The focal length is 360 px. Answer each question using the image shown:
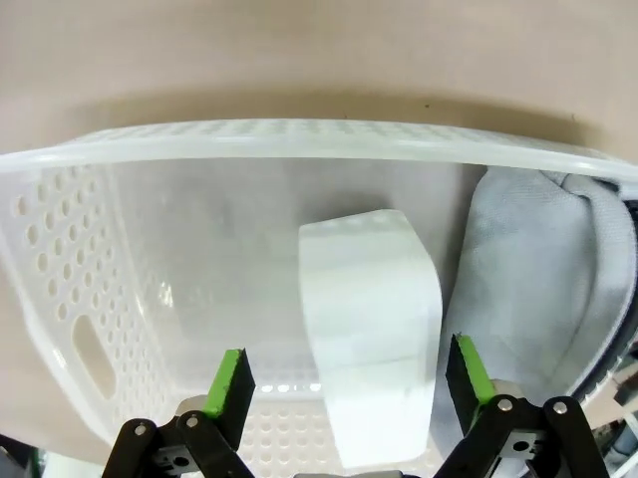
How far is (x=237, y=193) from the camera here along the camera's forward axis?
0.552 feet

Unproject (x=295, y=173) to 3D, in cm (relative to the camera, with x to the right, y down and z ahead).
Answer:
(-1.1, -3.3, 16.5)

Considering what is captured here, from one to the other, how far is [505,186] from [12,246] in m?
0.193

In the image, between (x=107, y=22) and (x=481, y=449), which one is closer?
(x=481, y=449)

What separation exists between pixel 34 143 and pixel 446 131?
0.205 meters

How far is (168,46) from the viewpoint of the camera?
0.432 feet

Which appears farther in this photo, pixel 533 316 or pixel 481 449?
pixel 533 316

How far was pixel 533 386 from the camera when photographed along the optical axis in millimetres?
140

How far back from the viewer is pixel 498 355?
159 millimetres

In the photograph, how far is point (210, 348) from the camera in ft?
0.714

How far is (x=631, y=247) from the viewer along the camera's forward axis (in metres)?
0.095

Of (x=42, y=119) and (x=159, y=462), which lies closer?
(x=159, y=462)

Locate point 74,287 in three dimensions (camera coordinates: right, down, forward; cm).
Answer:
(-10.6, 1.8, 13.1)

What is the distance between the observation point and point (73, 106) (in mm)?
139

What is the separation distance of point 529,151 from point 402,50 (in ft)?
0.263

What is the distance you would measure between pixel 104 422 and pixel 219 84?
17.5 cm

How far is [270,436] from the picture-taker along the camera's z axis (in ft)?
0.712
